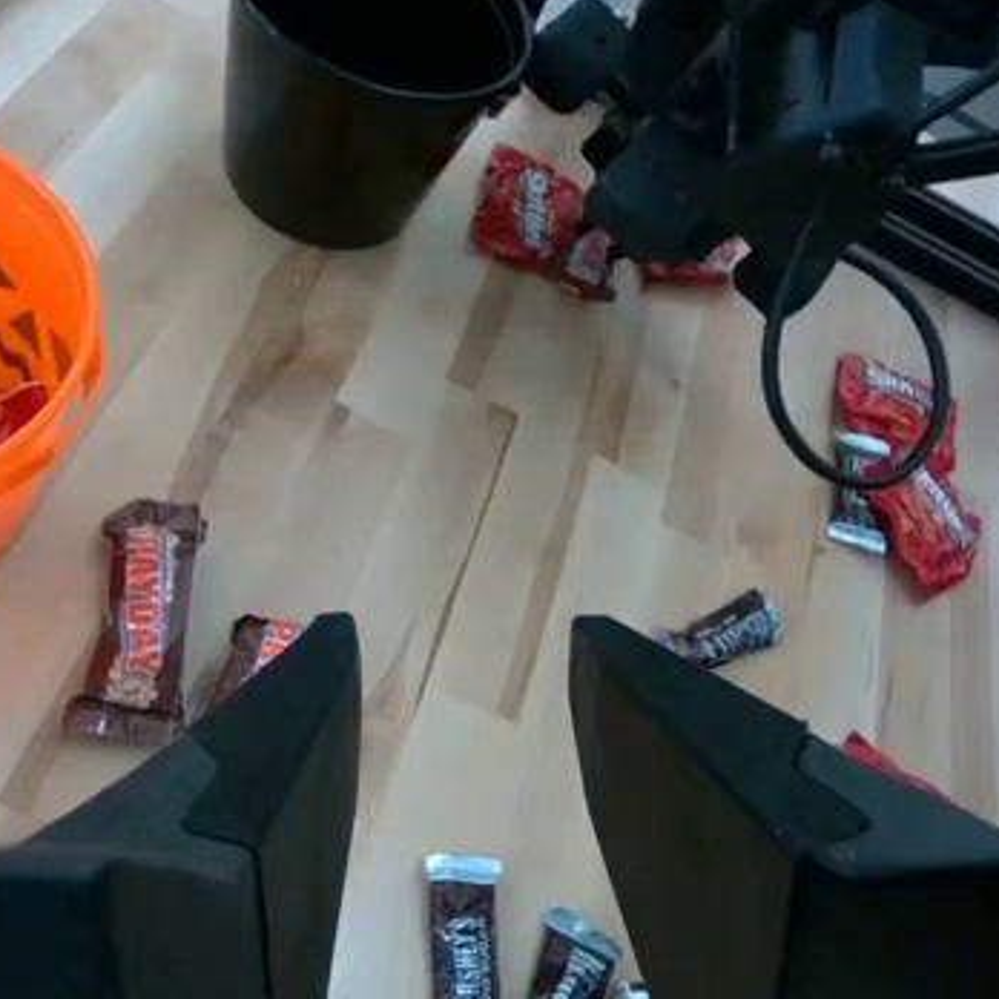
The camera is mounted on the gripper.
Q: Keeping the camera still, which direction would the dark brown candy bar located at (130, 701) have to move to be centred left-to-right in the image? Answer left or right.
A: Right.
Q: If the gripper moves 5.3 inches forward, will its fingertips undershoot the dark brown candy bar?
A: Yes.
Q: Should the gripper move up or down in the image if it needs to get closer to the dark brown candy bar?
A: Down.
